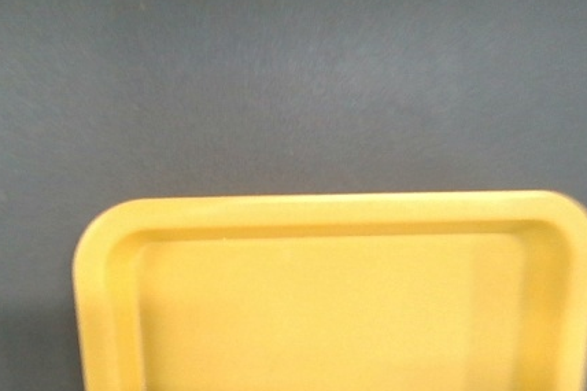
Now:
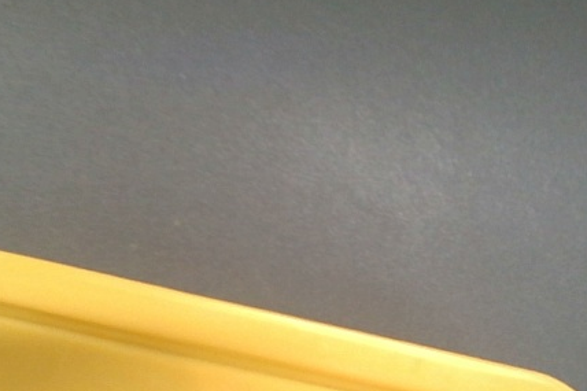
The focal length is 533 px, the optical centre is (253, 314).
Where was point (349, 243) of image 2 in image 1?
[401, 137]
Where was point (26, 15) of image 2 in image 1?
[159, 39]
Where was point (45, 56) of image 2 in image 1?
[178, 64]
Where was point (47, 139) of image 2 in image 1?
[192, 119]
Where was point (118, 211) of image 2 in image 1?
[249, 155]
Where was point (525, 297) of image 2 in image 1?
[526, 143]
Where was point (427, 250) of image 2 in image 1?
[453, 128]
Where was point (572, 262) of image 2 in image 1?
[554, 111]
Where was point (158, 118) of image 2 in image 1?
[260, 86]
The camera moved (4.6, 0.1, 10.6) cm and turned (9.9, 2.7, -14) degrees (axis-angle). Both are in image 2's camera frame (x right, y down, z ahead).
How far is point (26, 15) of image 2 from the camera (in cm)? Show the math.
In image 1: (159, 39)
Lens distortion: small
Corrected for the turn = (159, 39) rotated by (-9.9, -2.7, 14) degrees = (195, 129)
Disparity in x = 195 - 26 = 169 px
Pixels from centre = 195 - 253 = -58 px
Depth = (focal length * move right - pixels from centre * move ahead) / disparity = (533 * 4.6 - (-58) * 10.6) / 169 = (2451.8 - (-614.8)) / 169 = 3066.6 / 169 = 18.1 cm
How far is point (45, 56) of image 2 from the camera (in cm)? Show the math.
In image 1: (178, 64)
Lens distortion: small
Corrected for the turn = (178, 64) rotated by (-9.9, -2.7, 14) degrees = (206, 154)
Disparity in x = 206 - 45 = 161 px
Pixels from centre = 206 - 253 = -47 px
Depth = (focal length * move right - pixels from centre * move ahead) / disparity = (533 * 4.6 - (-47) * 10.6) / 161 = (2451.8 - (-498.2)) / 161 = 2950 / 161 = 18.3 cm
